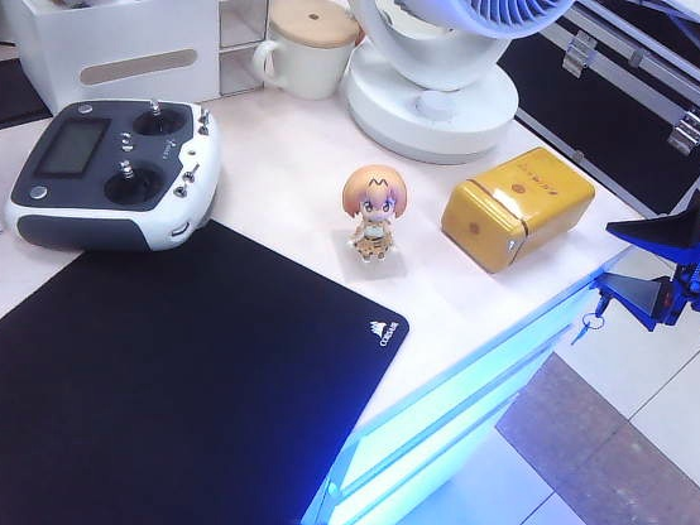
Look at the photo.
(1) Okay, and how long is the rounded yellow-orange metal box at pixel (517, 206), in centimetres?
Solution: 14.6 centimeters
(2) Would the rounded yellow-orange metal box at pixel (517, 206) go between two walls 20 centimeters apart? (yes/no)
Solution: Yes
(3) How far is the pale bench at pixel (292, 177) to the rounded yellow-orange metal box at pixel (517, 206), in centimetres?
Solution: 23.2 centimeters
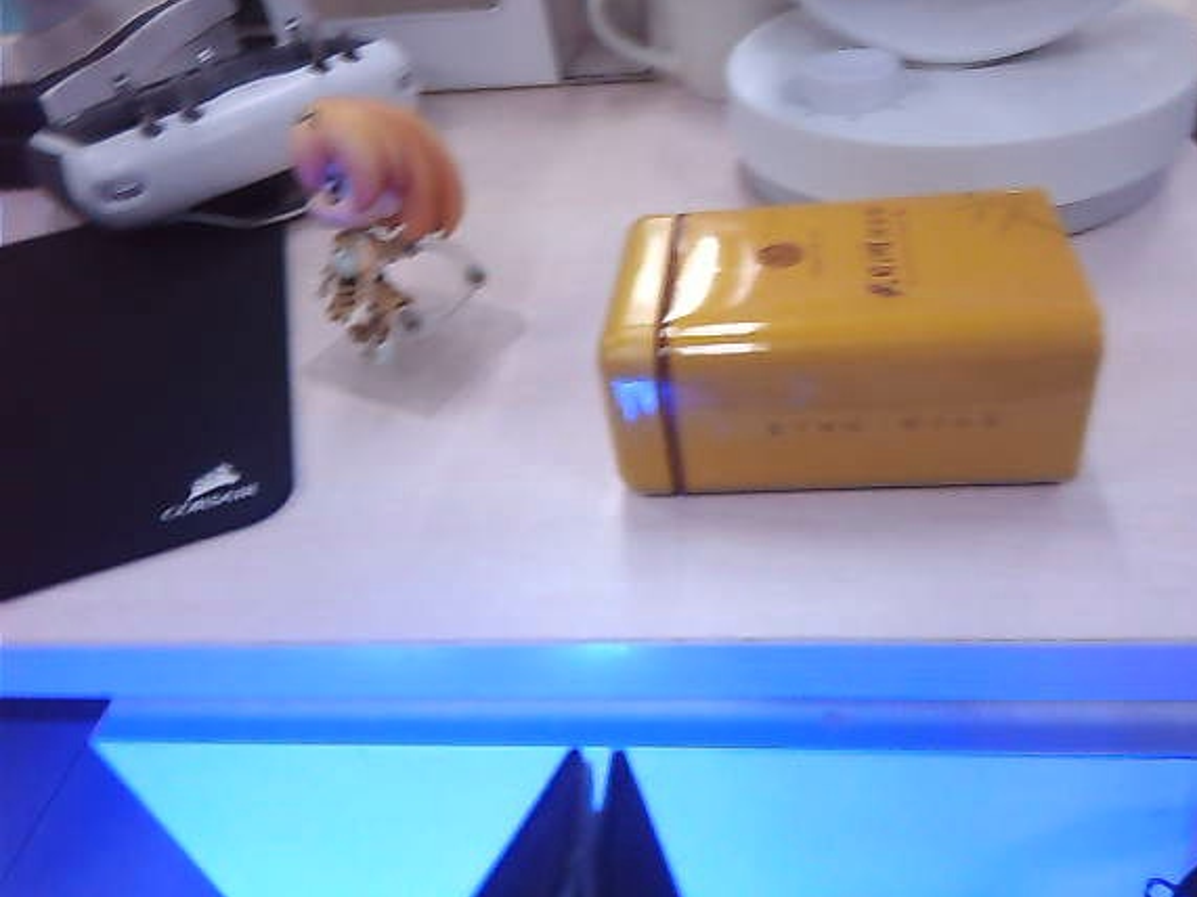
(4) Would the yellow tin at pixel (850, 340) go between two walls 19 centimeters apart? (yes/no)
Solution: Yes
(5) How far is the fan at pixel (965, 95) to the small figurine at pixel (374, 210), in centimetres?
Solution: 23.4 centimeters
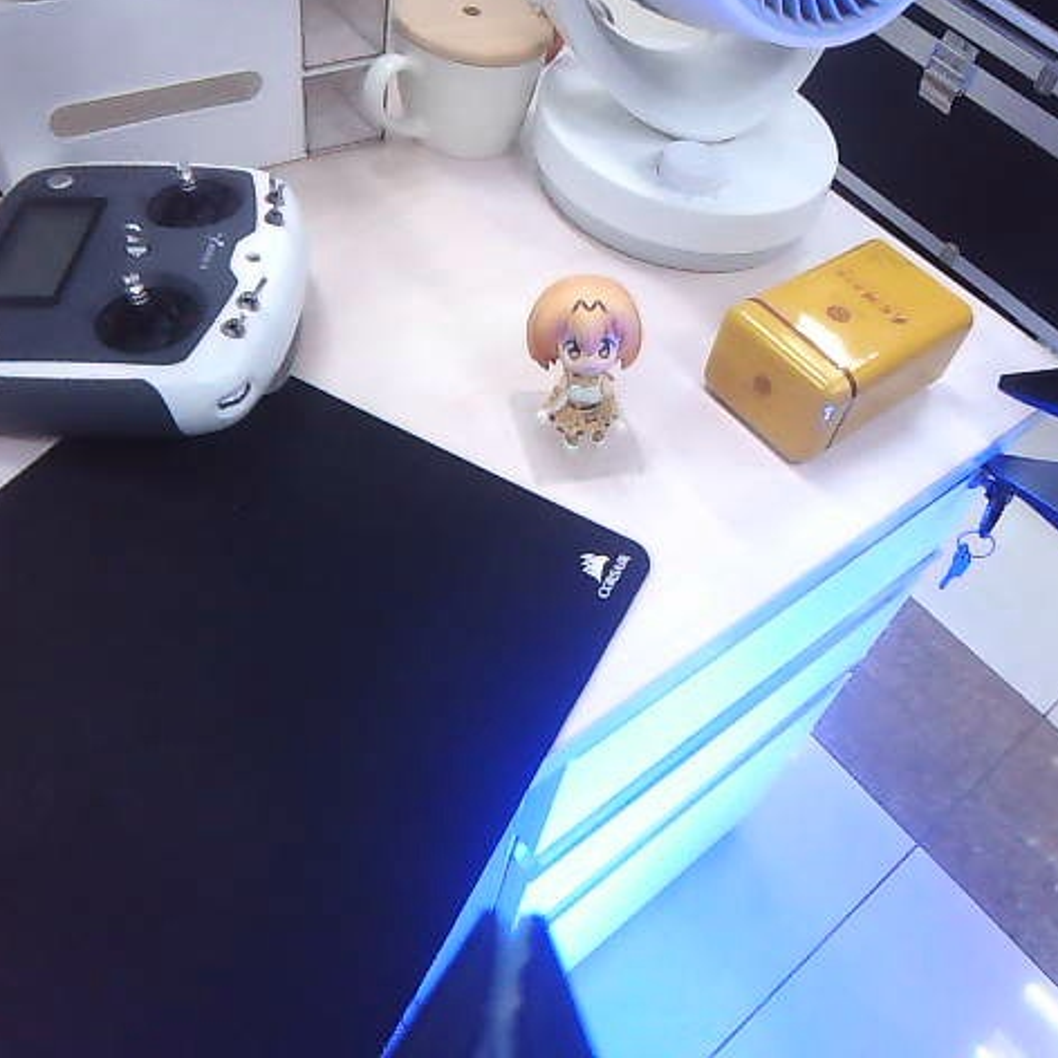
(6) Would the yellow-orange tin at pixel (839, 346) go between two walls 6 centimeters apart? (yes/no)
Solution: No
